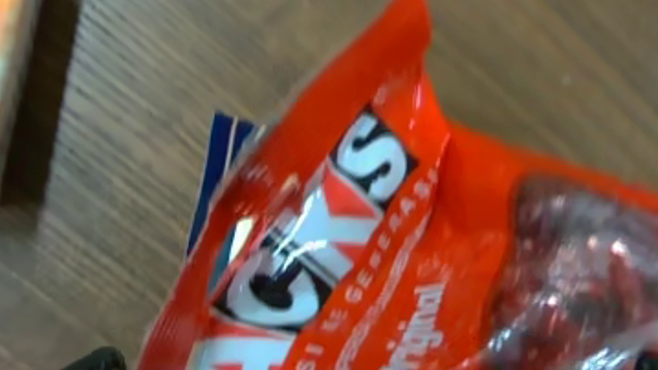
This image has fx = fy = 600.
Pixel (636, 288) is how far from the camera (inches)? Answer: 4.7 inches.
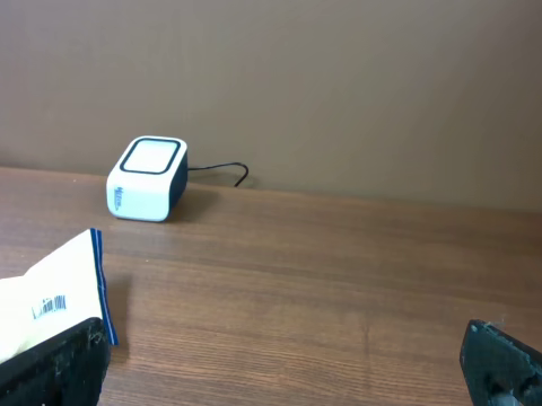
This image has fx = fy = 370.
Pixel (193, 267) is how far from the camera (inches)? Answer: 16.8 inches.
